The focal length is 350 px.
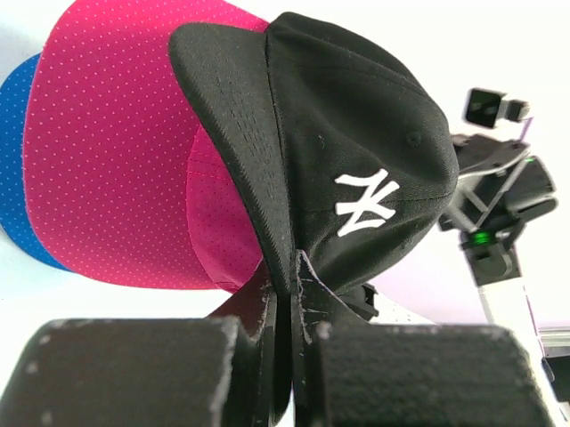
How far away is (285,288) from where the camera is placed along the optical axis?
96 mm

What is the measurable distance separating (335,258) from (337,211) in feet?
0.08

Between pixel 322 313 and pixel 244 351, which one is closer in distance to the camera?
pixel 244 351

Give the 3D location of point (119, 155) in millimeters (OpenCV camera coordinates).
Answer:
(-76, -27, 158)

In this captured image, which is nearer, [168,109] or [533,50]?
[168,109]

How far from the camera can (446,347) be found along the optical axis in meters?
0.03

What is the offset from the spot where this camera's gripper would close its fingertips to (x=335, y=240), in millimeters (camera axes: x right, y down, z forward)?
(27, -4, 24)

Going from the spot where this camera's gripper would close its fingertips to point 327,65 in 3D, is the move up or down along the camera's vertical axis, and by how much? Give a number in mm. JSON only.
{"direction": "up", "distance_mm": 94}

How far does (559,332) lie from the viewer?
848mm

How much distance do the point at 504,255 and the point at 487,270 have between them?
30 mm

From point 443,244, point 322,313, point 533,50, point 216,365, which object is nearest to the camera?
point 216,365

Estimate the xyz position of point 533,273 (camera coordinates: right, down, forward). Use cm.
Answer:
(59.2, 14.5, 80.9)

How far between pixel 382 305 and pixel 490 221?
21.5 cm

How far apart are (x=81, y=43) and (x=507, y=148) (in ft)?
1.23

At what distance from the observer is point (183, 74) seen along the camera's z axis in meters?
0.10

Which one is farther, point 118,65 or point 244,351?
point 118,65

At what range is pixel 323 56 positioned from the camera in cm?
17.7

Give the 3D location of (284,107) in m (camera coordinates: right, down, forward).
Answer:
(-0.001, -0.051, 0.167)

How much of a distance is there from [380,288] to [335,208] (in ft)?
2.81

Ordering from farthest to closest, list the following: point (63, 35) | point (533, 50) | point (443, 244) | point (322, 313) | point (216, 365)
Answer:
point (443, 244)
point (533, 50)
point (63, 35)
point (322, 313)
point (216, 365)

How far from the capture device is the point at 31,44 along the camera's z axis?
0.23m

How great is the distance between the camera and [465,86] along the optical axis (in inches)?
28.22

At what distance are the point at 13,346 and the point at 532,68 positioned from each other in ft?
2.92

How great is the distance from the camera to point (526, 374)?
30 millimetres

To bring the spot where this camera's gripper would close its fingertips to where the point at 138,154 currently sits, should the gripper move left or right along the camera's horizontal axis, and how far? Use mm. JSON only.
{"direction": "left", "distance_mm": 67}

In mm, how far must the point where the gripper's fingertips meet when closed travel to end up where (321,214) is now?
31

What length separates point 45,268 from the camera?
0.700ft
